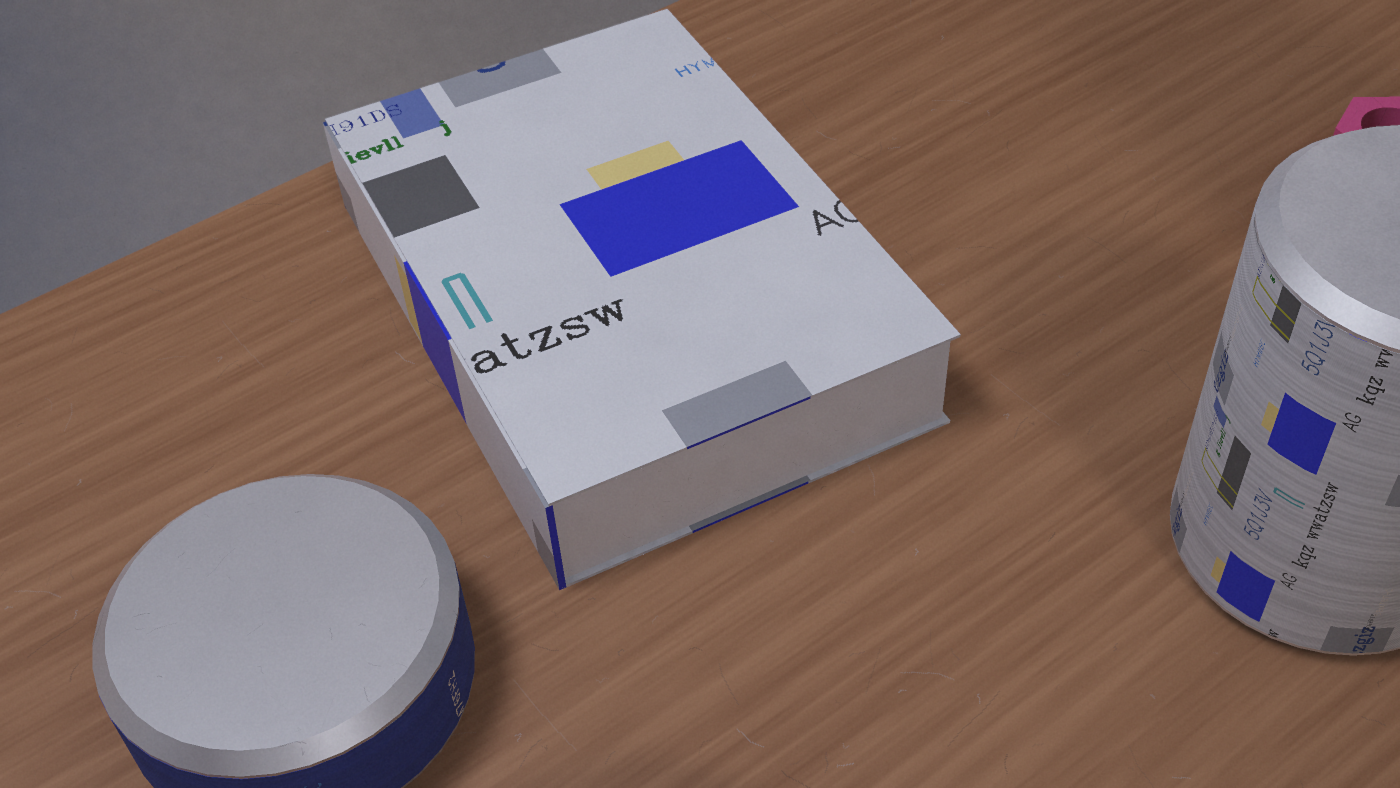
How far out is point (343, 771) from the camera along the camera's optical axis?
35.1cm

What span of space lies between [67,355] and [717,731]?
23.5cm

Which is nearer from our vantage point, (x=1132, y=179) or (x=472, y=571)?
(x=472, y=571)

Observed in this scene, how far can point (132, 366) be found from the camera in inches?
18.60

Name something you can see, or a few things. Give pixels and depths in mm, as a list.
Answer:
- can (287, 641): 361 mm

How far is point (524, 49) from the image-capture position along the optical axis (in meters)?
2.017

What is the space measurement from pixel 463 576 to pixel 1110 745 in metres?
0.168

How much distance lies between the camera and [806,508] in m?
0.426

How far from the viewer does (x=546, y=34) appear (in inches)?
80.21

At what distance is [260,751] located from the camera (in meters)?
0.343

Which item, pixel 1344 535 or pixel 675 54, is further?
pixel 675 54

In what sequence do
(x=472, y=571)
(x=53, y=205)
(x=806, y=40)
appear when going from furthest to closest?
1. (x=53, y=205)
2. (x=806, y=40)
3. (x=472, y=571)

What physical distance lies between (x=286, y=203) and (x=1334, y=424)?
335 mm

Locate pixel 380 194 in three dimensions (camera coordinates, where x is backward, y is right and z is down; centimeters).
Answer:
(-46.7, -9.4, -5.9)

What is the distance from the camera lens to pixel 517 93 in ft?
1.636

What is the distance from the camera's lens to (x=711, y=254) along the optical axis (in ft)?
1.458

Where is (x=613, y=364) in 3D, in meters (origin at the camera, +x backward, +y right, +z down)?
(-0.417, -0.023, -0.008)

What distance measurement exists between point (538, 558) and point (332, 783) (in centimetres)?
8.8
